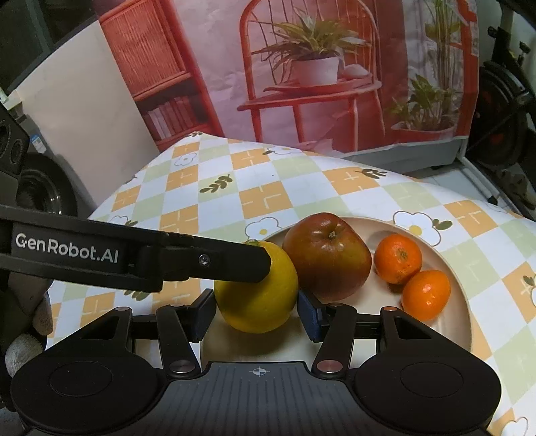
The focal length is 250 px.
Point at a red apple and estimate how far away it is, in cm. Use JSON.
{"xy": [327, 257], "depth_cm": 15.9}
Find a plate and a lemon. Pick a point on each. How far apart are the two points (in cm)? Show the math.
Plate: pixel (459, 302), depth ≈ 13.5 cm
Lemon: pixel (258, 302), depth ≈ 12.7 cm
Difference across the image ≈ 14.9 cm
Depth difference = 13.5 − 12.7 = 0.8 cm
Distance = √(difference across the image² + depth difference²) = √(14.9² + 0.8²) = 14.9 cm
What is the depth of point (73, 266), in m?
0.060
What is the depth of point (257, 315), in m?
0.129
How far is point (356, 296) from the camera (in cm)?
18.4
